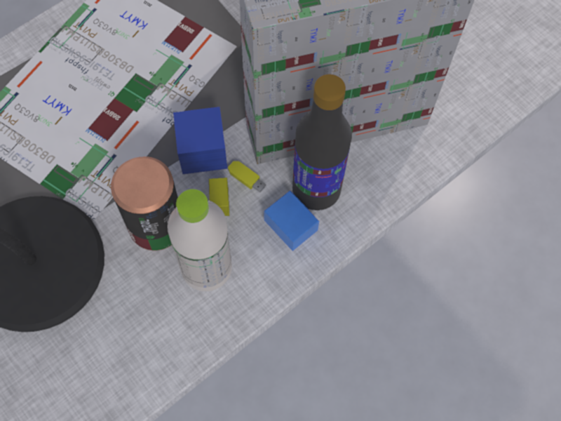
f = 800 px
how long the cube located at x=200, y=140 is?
About 7.6 cm
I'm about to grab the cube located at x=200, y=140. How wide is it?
About 5.4 cm
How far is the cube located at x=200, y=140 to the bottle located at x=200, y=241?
About 18.2 cm
